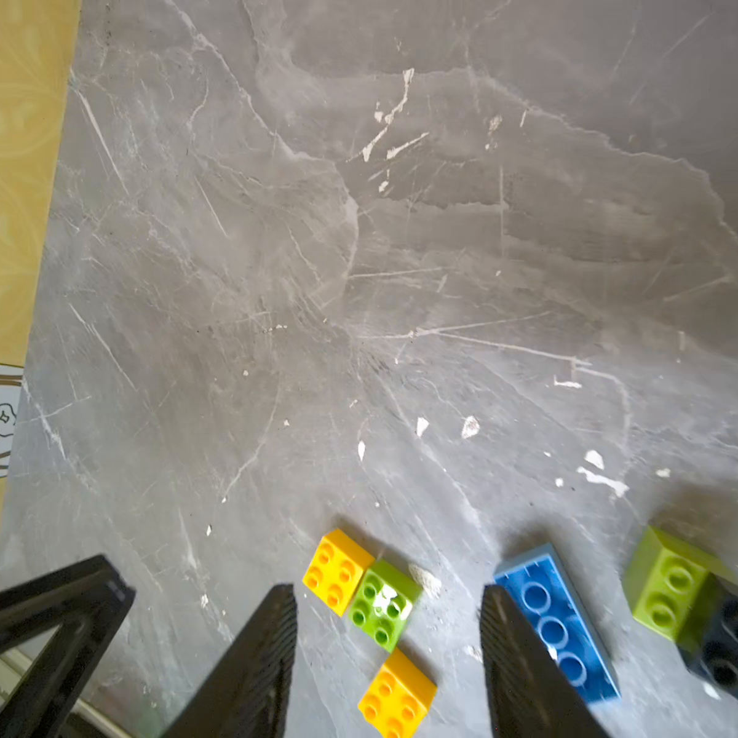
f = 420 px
Q1. More than 2.1 inches wide: is that true of the green brick at [388, 593]? Answer yes or no.
A1. No

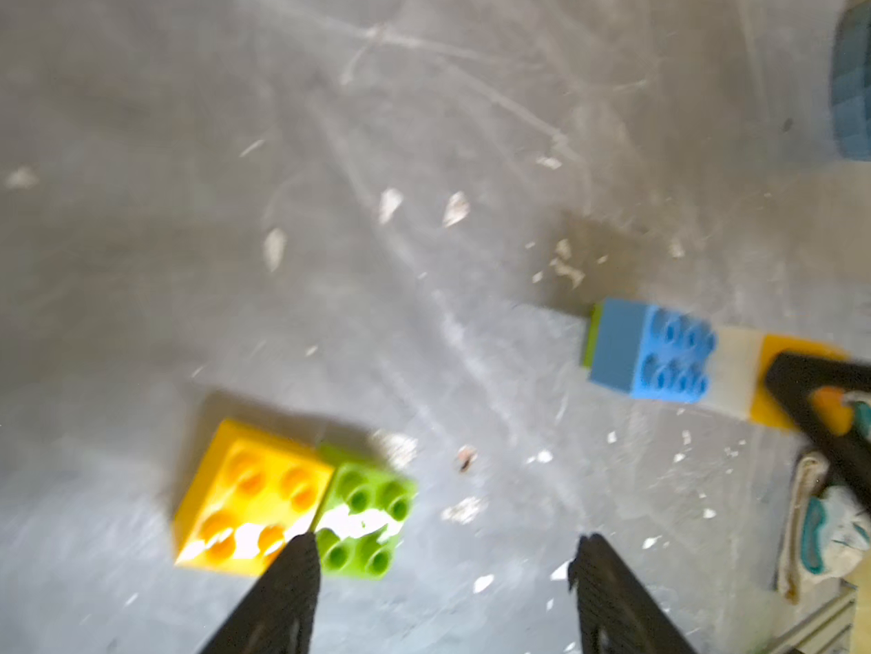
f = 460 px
Q2. More than 2 inches wide: is that true of the lime green lego at [365, 510]? Answer yes or no.
A2. No

